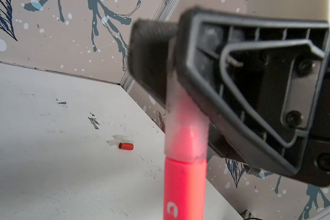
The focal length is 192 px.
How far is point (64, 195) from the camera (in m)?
0.330
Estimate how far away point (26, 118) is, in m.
0.402
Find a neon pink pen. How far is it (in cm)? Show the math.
Position in the image: (184, 201)
Opposite edges: (164, 190), (205, 191)
Size in the image = √((205 − 164)² + (191 − 190)²) = 41 px
Actual size ≈ 1.4 cm
Depth = focal length × actual size / size in the image = 192 × 1.4 / 41 = 6.6 cm
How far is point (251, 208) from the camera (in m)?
0.706
